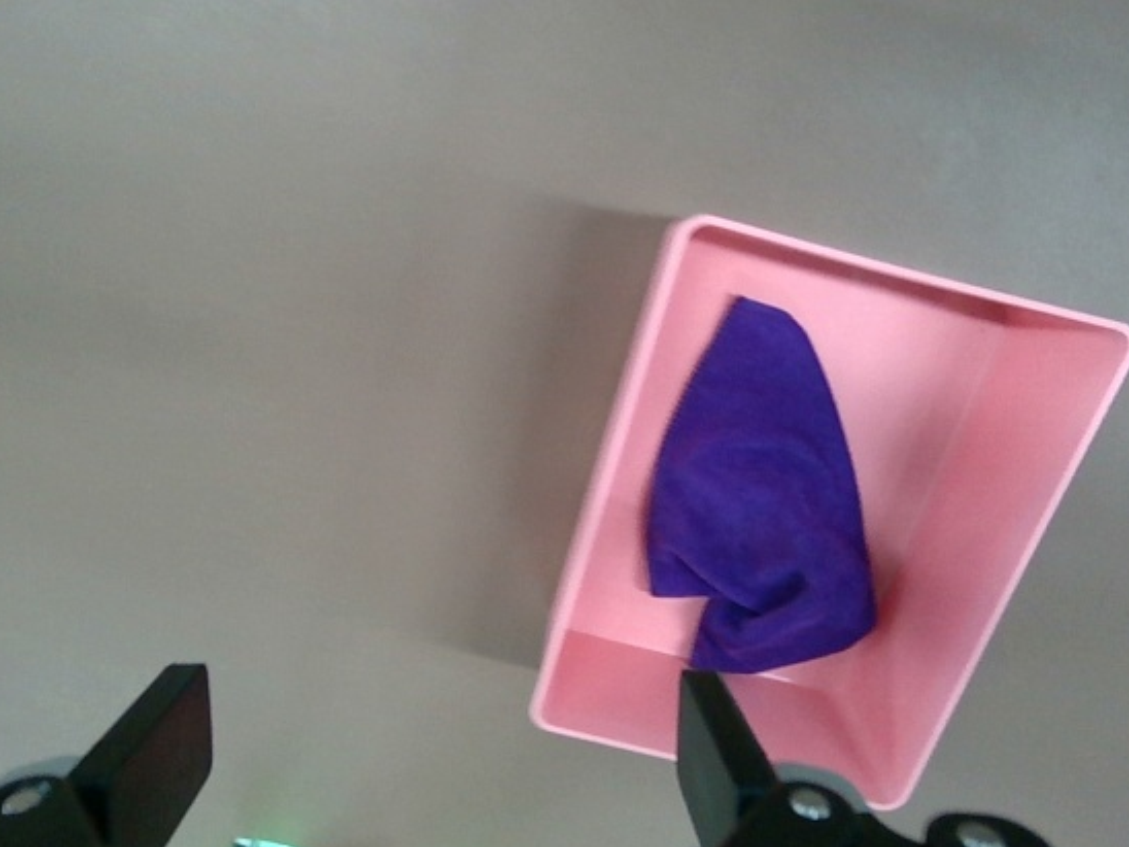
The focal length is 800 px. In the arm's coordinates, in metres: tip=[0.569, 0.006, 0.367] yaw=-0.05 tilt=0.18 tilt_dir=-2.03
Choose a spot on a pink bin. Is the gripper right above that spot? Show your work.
Pink bin: pixel (996, 499)
Spot straight below the gripper: (522, 331)
Gap right in the image ≈ 0.284 m
Gap up in the image ≈ -0.090 m
Image right, in the arm's axes = (cos(yaw), sin(yaw)) = (cos(-0.05), sin(-0.05)) = (0.999, -0.050)
Image up, in the arm's axes = (-sin(yaw), cos(yaw)) = (0.050, 0.999)
Move = gap right · image right + gap up · image up = 0.284 · (0.999, -0.050) + (-0.090) · (0.050, 0.999) = (0.279, -0.104) m
New position = tip + move = (0.569, 0.006) + (0.279, -0.104) = (0.848, -0.098) m
Length of the move = √(0.279² + (-0.104)²) = 0.298 m
Lined up (within 0.02 m)? 0.298 ≥ 0.02, so no
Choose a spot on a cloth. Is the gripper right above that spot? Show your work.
Cloth: pixel (759, 499)
Spot straight below the gripper: (522, 331)
Gap right in the image ≈ 0.152 m
Gap up in the image ≈ -0.104 m
Image right, in the arm's axes = (cos(yaw), sin(yaw)) = (cos(-0.05), sin(-0.05)) = (0.999, -0.050)
Image up, in the arm's axes = (-sin(yaw), cos(yaw)) = (0.050, 0.999)
Move = gap right · image right + gap up · image up = 0.152 · (0.999, -0.050) + (-0.104) · (0.050, 0.999) = (0.147, -0.111) m
New position = tip + move = (0.569, 0.006) + (0.147, -0.111) = (0.716, -0.105) m
Length of the move = √(0.147² + (-0.111)²) = 0.184 m
Lined up (within 0.02 m)? 0.184 ≥ 0.02, so no
